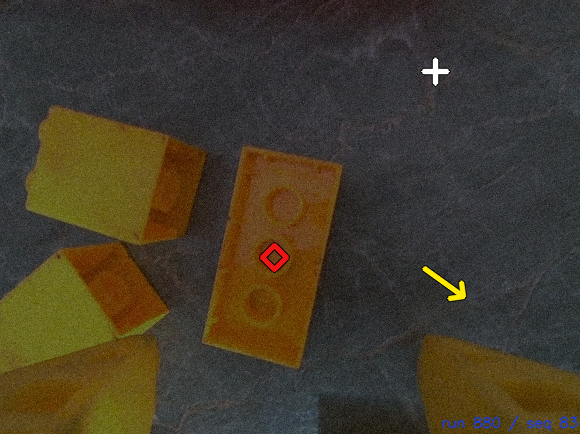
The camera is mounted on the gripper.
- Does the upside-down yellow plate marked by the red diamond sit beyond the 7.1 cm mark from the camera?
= yes
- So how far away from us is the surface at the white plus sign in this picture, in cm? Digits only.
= 12.9
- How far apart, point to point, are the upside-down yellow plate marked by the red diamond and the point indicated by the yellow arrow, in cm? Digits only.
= 6.2
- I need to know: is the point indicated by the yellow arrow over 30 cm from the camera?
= no
